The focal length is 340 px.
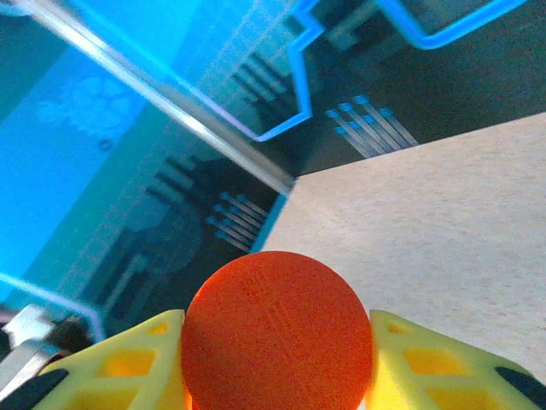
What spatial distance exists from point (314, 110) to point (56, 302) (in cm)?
64.5

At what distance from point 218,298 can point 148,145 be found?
0.783m

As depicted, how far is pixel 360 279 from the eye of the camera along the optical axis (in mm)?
494

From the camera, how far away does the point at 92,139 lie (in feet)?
2.413

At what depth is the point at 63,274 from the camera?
0.690 m

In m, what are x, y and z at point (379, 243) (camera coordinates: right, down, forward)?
(0.159, 0.053, 0.504)

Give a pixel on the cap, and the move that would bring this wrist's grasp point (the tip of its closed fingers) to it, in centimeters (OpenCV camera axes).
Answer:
(277, 332), offset (-0.1, -0.5, -1.4)

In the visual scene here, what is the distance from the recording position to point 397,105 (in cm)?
50.7

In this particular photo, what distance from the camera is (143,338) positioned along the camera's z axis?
0.075 m

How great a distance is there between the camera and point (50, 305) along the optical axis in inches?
26.57

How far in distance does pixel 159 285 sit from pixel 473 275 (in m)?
0.651

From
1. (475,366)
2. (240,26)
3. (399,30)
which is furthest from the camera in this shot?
(240,26)

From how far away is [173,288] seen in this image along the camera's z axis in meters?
0.795

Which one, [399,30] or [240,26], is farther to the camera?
[240,26]

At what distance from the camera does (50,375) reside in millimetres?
61

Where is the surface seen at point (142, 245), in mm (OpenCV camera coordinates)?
(-305, 85, 767)

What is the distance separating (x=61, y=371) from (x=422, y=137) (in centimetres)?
57.2
